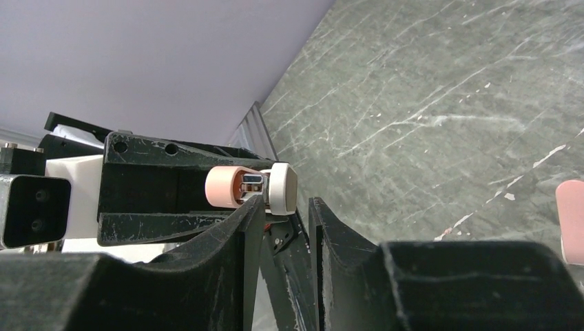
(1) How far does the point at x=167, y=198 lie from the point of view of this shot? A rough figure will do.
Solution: Roughly 22 centimetres from the viewpoint.
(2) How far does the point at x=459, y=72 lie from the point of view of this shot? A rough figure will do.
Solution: Roughly 36 centimetres from the viewpoint.
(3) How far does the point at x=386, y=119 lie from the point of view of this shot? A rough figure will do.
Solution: Roughly 43 centimetres from the viewpoint.
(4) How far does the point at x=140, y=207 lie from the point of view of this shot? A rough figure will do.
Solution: Roughly 21 centimetres from the viewpoint.
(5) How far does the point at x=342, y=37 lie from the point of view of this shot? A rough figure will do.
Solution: Roughly 57 centimetres from the viewpoint.
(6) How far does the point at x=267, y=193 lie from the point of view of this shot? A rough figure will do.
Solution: Roughly 15 centimetres from the viewpoint.
